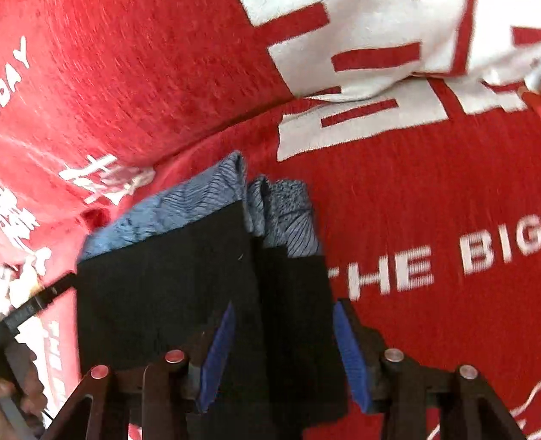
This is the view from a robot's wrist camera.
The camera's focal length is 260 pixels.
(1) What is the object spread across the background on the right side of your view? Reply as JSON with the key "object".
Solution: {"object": "red blanket with white lettering"}
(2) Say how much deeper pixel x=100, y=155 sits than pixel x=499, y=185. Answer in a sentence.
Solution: The depth of pixel x=100, y=155 minus the depth of pixel x=499, y=185 comes out to 12.2 centimeters.
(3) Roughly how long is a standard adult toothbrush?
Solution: About 19 cm
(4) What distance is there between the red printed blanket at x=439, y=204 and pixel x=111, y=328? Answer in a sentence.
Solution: Measured point to point, the red printed blanket at x=439, y=204 and pixel x=111, y=328 are 28.8 centimeters apart.
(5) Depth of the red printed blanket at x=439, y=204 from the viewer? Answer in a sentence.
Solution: By my estimate, the red printed blanket at x=439, y=204 is 16.5 centimeters from the camera.
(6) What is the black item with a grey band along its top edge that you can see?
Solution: It looks like a folded pair of dark pants with a grey waistband.
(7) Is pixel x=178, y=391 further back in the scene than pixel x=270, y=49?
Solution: no
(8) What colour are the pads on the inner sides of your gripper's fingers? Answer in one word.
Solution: Blue
